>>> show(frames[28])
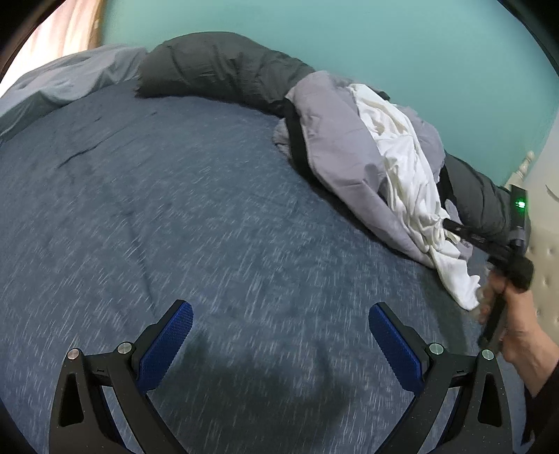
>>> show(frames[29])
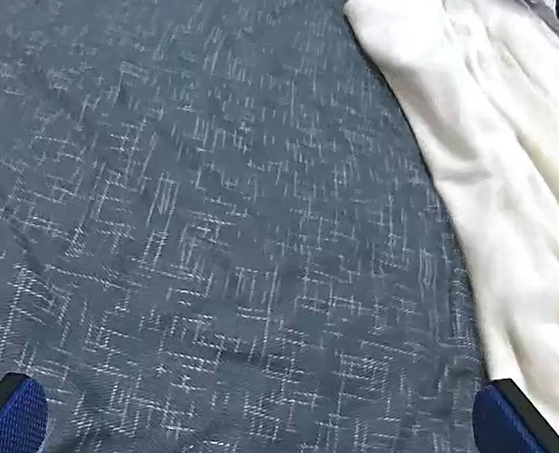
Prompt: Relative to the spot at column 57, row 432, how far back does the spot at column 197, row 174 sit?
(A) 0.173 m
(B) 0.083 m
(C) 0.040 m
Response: (B) 0.083 m

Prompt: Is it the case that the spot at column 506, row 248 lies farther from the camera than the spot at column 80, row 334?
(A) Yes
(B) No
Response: (A) Yes

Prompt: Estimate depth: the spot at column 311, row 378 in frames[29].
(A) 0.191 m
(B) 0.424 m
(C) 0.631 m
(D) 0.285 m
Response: (A) 0.191 m

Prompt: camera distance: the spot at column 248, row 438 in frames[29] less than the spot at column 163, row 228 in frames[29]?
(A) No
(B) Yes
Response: (B) Yes

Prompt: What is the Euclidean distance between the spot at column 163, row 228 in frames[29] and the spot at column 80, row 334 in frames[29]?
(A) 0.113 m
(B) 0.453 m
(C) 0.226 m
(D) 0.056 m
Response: (D) 0.056 m

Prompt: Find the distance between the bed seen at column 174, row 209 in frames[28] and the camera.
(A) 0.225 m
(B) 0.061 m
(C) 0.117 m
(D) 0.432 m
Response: (A) 0.225 m

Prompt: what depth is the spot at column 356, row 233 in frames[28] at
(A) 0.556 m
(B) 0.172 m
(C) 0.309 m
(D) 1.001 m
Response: (C) 0.309 m

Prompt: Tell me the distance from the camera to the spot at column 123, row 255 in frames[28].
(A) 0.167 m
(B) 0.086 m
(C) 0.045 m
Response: (A) 0.167 m

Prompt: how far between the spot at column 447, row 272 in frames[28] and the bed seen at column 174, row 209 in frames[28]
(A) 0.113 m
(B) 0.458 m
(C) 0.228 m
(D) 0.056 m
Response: (B) 0.458 m

